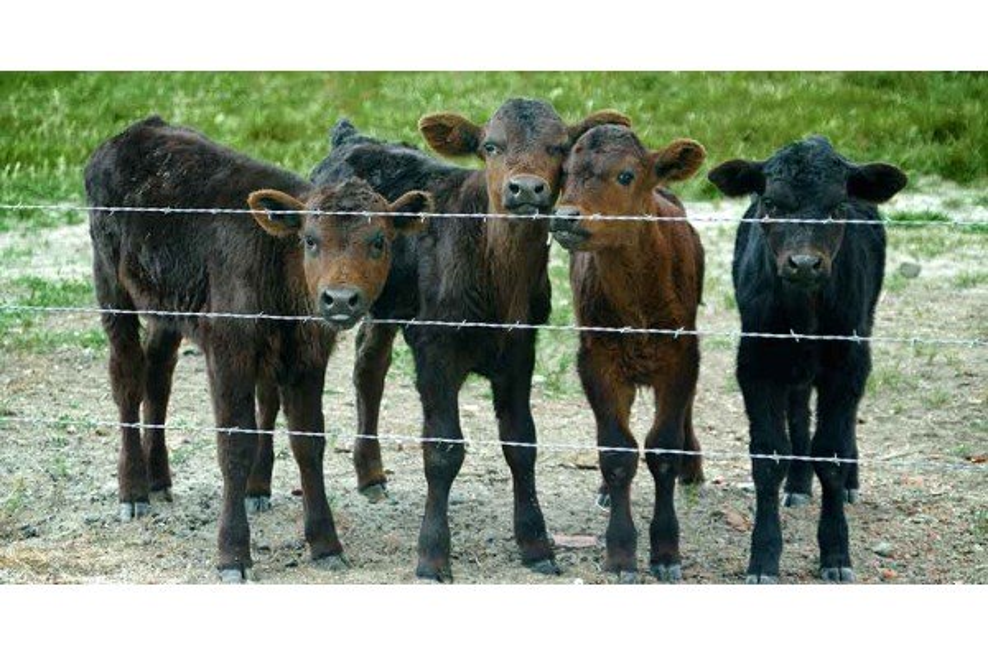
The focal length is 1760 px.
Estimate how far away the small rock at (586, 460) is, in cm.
958.6
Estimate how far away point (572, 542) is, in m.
8.11
